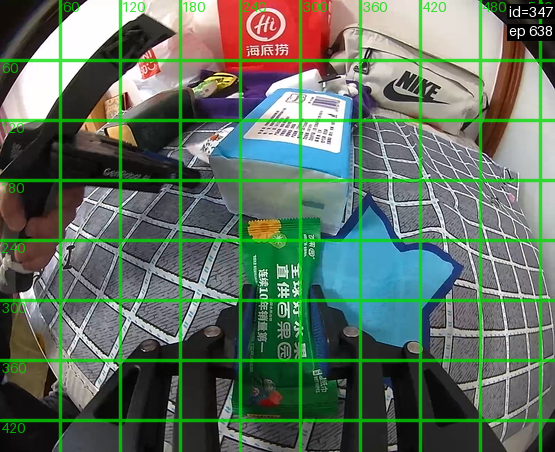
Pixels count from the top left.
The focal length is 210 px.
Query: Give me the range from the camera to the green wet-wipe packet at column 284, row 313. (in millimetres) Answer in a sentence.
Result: Seen from the camera, the green wet-wipe packet at column 284, row 313 lies at a depth of 113 mm.
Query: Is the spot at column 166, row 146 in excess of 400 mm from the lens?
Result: no
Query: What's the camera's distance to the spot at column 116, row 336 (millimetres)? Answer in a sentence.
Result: The depth of the spot at column 116, row 336 is 102 mm.
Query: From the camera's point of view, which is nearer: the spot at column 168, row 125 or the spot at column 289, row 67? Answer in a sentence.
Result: Comparing how far the spot at column 168, row 125 and the spot at column 289, row 67 are from the camera, the nearer is the spot at column 168, row 125.
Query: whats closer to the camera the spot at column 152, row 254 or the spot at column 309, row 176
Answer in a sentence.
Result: In the depth comparison of the spot at column 152, row 254 and the spot at column 309, row 176, the closer one is the spot at column 309, row 176.
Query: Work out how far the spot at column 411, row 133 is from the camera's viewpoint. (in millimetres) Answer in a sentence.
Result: The camera is separated from the spot at column 411, row 133 by 270 mm.
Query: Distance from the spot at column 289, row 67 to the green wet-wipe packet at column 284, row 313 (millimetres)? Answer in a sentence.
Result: A string stretched from the green wet-wipe packet at column 284, row 313 to the spot at column 289, row 67 would measure 460 mm.
